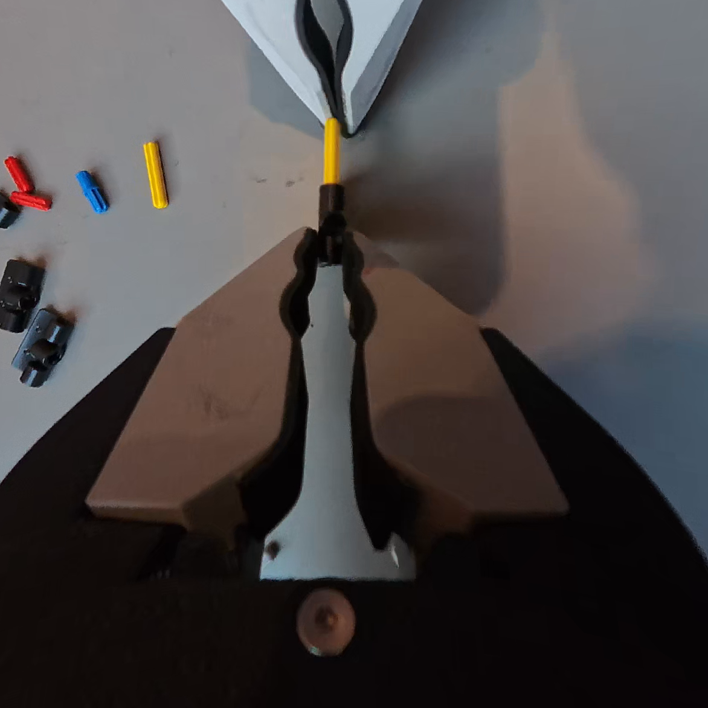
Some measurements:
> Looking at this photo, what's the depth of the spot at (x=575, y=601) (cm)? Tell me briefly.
6.1 cm from the camera.
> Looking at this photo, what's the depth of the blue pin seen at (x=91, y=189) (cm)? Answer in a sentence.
It's roughly 16.1 cm from the lens.
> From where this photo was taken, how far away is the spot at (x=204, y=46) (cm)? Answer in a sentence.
That's 15.6 cm.
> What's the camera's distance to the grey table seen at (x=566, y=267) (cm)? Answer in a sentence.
It's roughly 14.4 cm from the lens.
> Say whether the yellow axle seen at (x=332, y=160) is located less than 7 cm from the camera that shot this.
no
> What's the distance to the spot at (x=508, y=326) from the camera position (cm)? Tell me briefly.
Roughly 14.8 cm.
